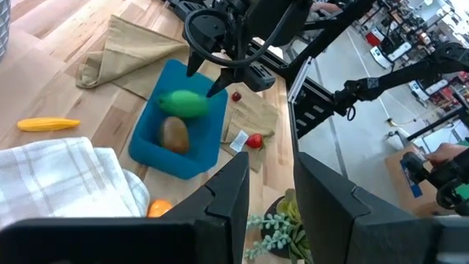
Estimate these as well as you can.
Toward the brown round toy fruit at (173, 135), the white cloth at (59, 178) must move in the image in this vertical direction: up.
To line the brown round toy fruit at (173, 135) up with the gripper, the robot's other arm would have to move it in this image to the right.
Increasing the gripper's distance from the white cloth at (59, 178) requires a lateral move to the right.
